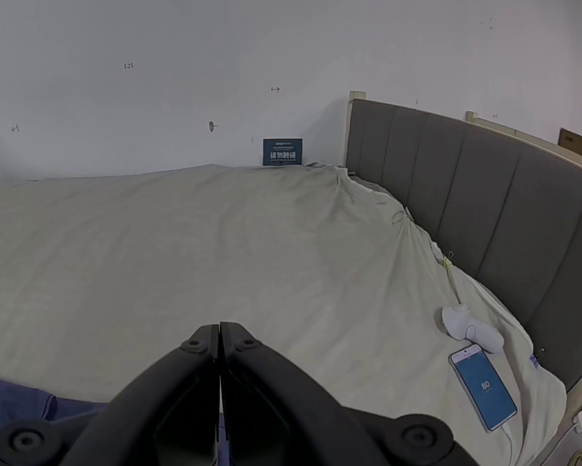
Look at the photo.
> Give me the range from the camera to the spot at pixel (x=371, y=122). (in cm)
93.8 cm.
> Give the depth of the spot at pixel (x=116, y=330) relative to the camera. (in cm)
36.6 cm.
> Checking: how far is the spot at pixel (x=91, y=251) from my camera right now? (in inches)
20.2 in.
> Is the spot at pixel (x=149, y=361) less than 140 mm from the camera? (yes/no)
No.
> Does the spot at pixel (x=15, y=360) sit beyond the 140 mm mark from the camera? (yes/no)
Yes.
